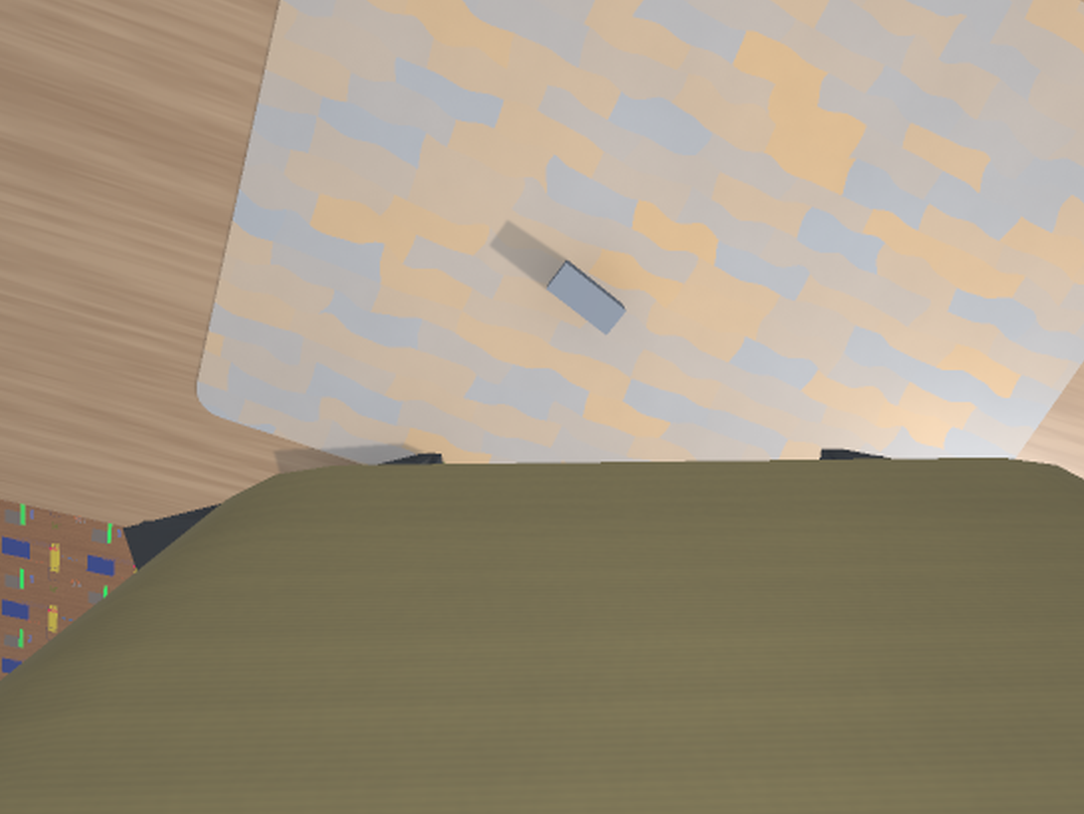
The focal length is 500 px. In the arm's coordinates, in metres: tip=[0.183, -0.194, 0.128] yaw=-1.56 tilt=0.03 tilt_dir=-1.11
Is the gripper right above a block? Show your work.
Block: pixel (585, 297)
Where the gripper would land: (597, 315)
Gap right in the picture ≈ -0.007 m
Gap up in the picture ≈ 0.010 m
Picture right, in the arm's axes = (cos(yaw), sin(yaw)) = (cos(-1.56), sin(-1.56)) = (0.011, -1.000)
Picture up, in the arm's axes = (-sin(yaw), cos(yaw)) = (1.000, 0.011)
Move = gap right × picture right + gap up × picture up = -0.007 × (0.011, -1.000) + 0.010 × (1.000, 0.011) = (0.010, 0.007) m
Target = tip + move = (0.183, -0.194) + (0.010, 0.007) = (0.193, -0.187) m
Length of the move = √(0.010² + 0.007²) = 0.012 m
Lined up (within 0.02 m)? 0.012 < 0.02, so yes
